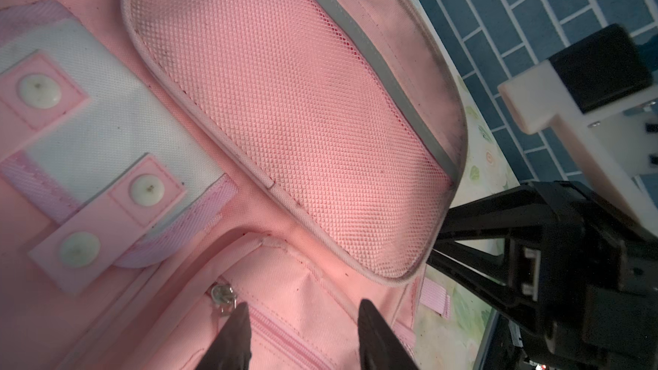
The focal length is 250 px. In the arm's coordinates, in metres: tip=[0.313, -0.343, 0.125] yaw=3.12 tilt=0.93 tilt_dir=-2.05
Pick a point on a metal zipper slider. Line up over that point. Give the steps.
Metal zipper slider: at (222, 296)
Going straight down, the gripper lands at: (258, 296)
Error right in the picture ≈ -0.017 m
Error up in the picture ≈ 0.002 m
Picture right, in the arm's axes = (cos(yaw), sin(yaw)) = (cos(3.12), sin(3.12)) = (-1.000, 0.022)
Picture up, in the arm's axes = (-sin(yaw), cos(yaw)) = (-0.022, -1.000)
Move = error right × picture right + error up × picture up = -0.017 × (-1.000, 0.022) + 0.002 × (-0.022, -1.000) = (0.017, -0.002) m
New position = tip + move = (0.313, -0.343) + (0.017, -0.002) = (0.330, -0.345) m
Length of the move = √(0.017² + (-0.002)²) = 0.017 m
Lined up before moving (within 0.02 m)? 0.017 < 0.02, so yes
